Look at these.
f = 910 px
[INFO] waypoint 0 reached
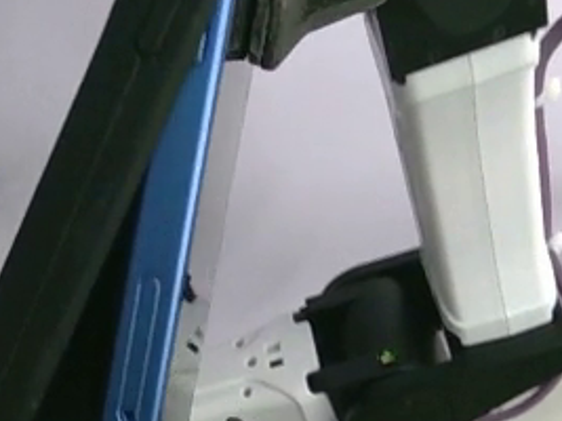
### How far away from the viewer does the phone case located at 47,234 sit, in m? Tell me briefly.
Somewhere near 0.116 m.

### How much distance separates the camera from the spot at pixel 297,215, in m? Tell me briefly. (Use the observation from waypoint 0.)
Estimated at 0.795 m.

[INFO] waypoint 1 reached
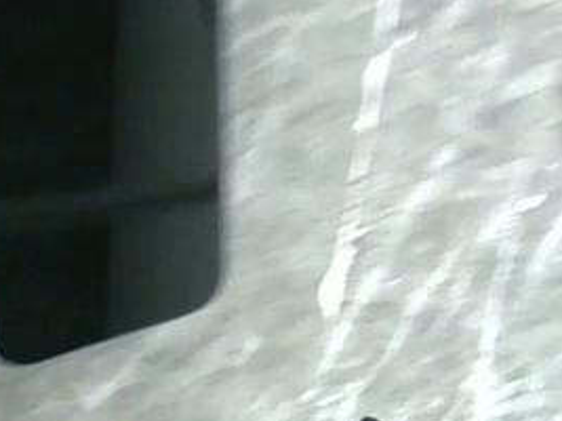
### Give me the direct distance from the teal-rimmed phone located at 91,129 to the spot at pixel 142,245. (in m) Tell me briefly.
It's about 0.038 m.

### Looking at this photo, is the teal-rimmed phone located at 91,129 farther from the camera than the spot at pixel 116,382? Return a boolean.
false

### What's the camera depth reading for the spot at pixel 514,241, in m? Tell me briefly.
The camera is 0.345 m from the spot at pixel 514,241.

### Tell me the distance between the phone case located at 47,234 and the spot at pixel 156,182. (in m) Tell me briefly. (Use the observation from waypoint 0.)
That's roughly 0.016 m.

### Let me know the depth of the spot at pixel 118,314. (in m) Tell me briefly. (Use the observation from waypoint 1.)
Roughly 0.251 m.

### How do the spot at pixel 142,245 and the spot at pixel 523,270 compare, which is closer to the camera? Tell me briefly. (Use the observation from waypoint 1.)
The spot at pixel 142,245, I think.

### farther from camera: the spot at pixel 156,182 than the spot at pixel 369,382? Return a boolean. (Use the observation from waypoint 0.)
false

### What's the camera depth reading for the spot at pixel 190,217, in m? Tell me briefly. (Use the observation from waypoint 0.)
0.115 m.

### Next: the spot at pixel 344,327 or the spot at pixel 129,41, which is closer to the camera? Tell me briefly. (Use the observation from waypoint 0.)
Should be the spot at pixel 129,41.

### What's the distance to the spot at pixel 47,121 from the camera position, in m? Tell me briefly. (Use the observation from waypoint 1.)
The spot at pixel 47,121 sits about 0.216 m away.

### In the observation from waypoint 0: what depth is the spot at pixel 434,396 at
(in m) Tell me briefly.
Maybe 0.473 m.

